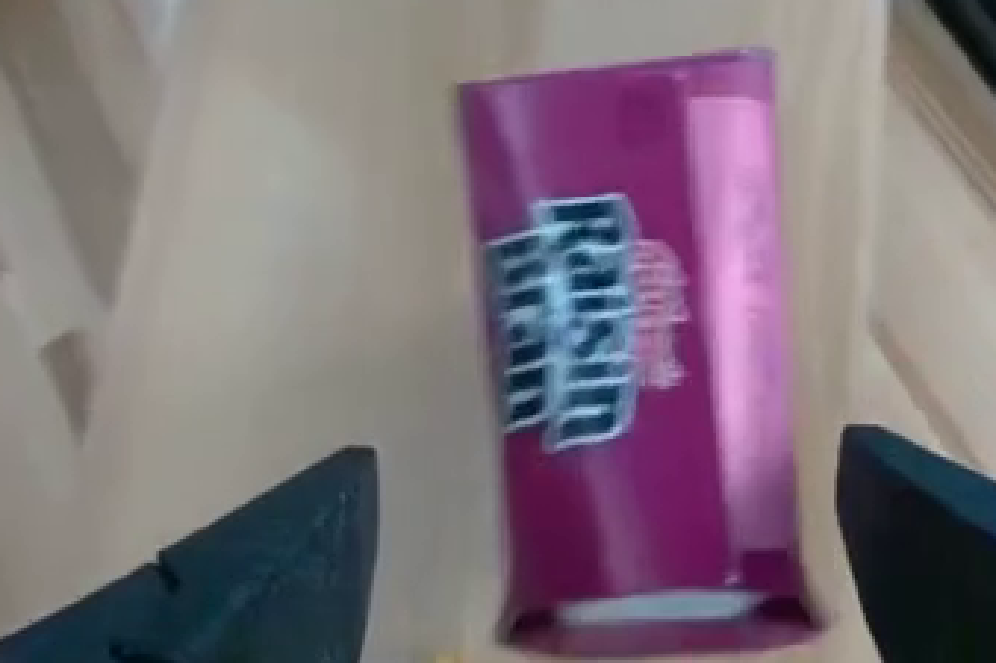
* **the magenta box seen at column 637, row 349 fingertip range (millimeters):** 15
